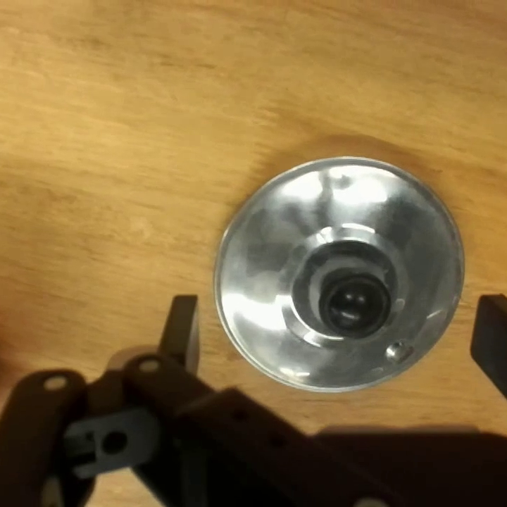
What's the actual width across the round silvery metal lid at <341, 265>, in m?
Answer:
I'd say 0.096 metres.
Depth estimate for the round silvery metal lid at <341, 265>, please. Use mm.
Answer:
190 millimetres from the camera.
